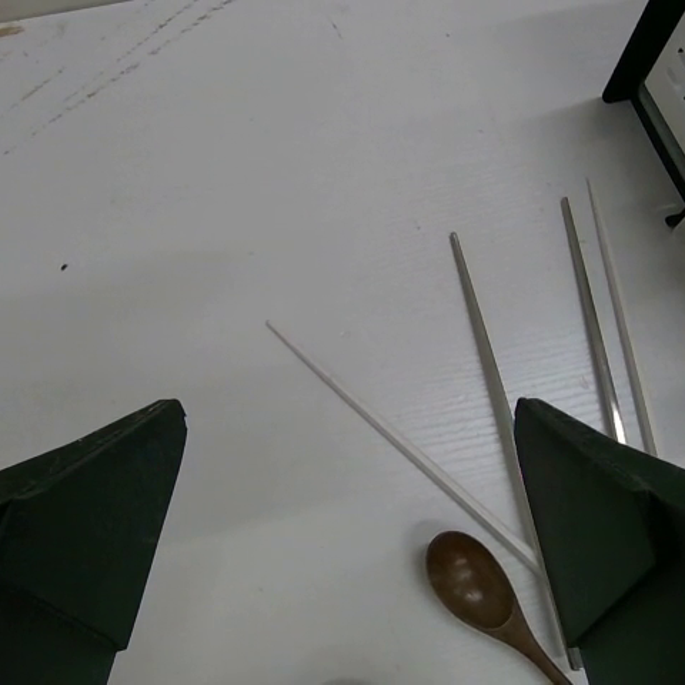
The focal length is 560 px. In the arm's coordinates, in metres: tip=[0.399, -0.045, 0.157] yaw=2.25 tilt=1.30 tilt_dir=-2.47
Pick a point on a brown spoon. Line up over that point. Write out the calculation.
Brown spoon: at (468, 578)
Spot straight below the gripper: (358, 497)
Error right in the picture ≈ 0.050 m
Error up in the picture ≈ -0.038 m
Picture right, in the arm's axes = (cos(yaw), sin(yaw)) = (cos(2.25), sin(2.25)) = (-0.628, 0.778)
Picture up, in the arm's axes = (-sin(yaw), cos(yaw)) = (-0.778, -0.628)
Move = error right · picture right + error up · picture up = 0.050 · (-0.628, 0.778) + (-0.038) · (-0.778, -0.628) = (-0.002, 0.063) m
Goal = tip + move = (0.399, -0.045) + (-0.002, 0.063) = (0.397, 0.018) m
Distance to move = √((-0.002)² + 0.063²) = 0.063 m
Lined up already (within 0.02 m)? 0.063 ≥ 0.02, so no
